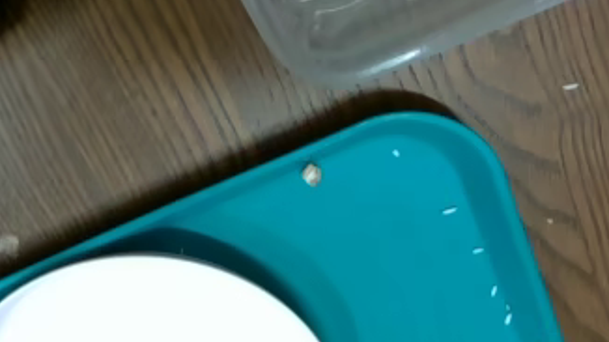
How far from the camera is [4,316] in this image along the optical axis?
0.853 feet

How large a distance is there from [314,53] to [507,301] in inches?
6.17

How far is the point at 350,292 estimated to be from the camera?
0.970ft

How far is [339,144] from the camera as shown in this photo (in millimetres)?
268

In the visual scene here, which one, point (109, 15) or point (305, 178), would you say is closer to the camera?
point (109, 15)

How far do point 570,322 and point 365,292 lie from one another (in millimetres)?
110

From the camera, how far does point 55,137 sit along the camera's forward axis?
25.3 cm

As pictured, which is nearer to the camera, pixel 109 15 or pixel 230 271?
pixel 109 15

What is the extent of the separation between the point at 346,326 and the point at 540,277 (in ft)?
0.303

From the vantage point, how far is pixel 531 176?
292 mm

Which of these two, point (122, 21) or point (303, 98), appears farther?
point (303, 98)

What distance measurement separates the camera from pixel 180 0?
0.242 metres

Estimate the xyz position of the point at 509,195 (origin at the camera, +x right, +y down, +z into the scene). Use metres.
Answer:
(0.087, 0.010, 0.273)

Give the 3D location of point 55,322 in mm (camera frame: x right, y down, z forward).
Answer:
(-117, 71, 274)

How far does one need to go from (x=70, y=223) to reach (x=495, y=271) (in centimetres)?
20.2

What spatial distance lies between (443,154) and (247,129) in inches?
3.42

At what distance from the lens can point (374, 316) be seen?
0.992 feet

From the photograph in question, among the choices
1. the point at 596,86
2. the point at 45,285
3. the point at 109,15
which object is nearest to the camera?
the point at 109,15

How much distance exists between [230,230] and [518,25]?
0.501 feet

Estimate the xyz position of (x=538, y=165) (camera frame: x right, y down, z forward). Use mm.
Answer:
(106, -3, 290)

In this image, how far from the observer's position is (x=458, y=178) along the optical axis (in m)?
0.280

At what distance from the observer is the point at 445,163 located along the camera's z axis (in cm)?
27.7

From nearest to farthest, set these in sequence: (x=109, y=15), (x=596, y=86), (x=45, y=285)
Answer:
1. (x=109, y=15)
2. (x=45, y=285)
3. (x=596, y=86)
